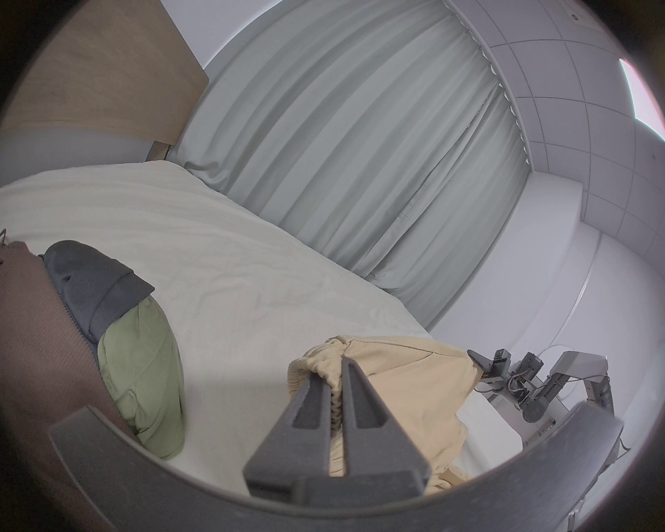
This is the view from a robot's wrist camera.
What's the z-distance of the spot at pixel [267, 279] from the camera? Round it. Tell me briefly. Answer: Approximately 44 cm.
Camera-to-spot at pixel [346, 193] range? Round it. Tell me briefly. Answer: Somewhere near 106 cm.
distance camera the spot at pixel [298, 252]
Round it. Tell me briefly. Answer: Estimated at 85 cm.
Can you tell how far the spot at pixel [483, 184] is from the camera? Round it. Tell me briefly. Answer: The spot at pixel [483, 184] sits about 127 cm away.
I'm wondering how far the spot at pixel [423, 135] is from the spot at pixel [346, 193]. Round it. Tell me briefly. Answer: Around 73 cm, point to point.
Who is nearer to the camera, the spot at pixel [445, 212] or the spot at pixel [423, 135]? Tell me briefly. Answer: The spot at pixel [423, 135] is closest.
What's the 3D distance the spot at pixel [405, 224] to the spot at pixel [445, 212]? Round it. Tell me briefly. Answer: Looks like 44 cm.
